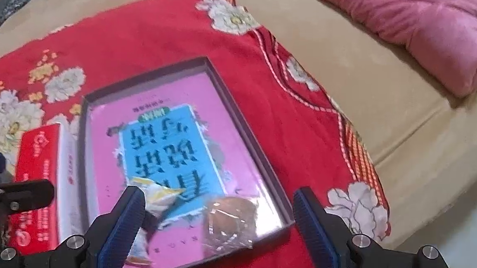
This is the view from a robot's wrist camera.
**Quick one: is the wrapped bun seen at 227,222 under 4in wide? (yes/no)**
yes

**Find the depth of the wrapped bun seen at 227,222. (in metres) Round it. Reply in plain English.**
The estimated depth of the wrapped bun seen at 227,222 from the camera is 0.23m.

